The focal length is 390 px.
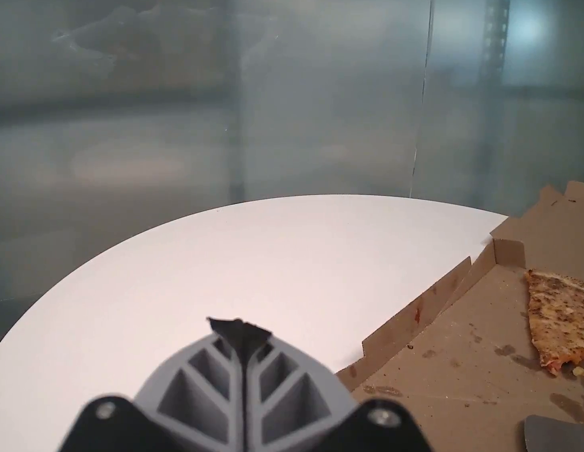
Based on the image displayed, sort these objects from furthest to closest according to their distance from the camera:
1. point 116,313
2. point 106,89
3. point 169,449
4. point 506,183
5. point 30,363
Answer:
point 506,183
point 106,89
point 116,313
point 30,363
point 169,449

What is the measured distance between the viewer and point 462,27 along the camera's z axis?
37.16 inches

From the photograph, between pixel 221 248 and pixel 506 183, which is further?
pixel 506 183

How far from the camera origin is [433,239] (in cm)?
66.9

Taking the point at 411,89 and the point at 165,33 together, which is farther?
the point at 411,89

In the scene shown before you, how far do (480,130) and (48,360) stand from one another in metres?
1.135

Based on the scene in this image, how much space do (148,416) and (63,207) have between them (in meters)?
0.818

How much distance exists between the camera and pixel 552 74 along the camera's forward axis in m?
1.112

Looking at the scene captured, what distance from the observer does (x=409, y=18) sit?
34.84 inches

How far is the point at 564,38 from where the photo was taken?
1.081 metres

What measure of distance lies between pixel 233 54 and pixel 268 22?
97mm

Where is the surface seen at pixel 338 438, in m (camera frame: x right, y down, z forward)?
(0.009, 0.040, 0.072)

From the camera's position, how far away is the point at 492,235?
0.641m

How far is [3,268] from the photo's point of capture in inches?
29.54

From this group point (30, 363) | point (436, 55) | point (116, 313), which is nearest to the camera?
point (30, 363)

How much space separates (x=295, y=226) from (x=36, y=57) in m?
0.578

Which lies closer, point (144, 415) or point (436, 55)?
point (144, 415)

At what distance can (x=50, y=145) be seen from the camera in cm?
70.2

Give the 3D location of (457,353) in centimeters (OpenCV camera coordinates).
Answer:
(17.8, 13.6, 41.5)

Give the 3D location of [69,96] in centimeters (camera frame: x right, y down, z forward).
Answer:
(-42.2, -25.4, 68.3)

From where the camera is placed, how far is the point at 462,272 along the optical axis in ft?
1.691

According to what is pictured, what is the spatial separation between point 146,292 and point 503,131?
42.40 inches

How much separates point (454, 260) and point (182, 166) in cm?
56.1
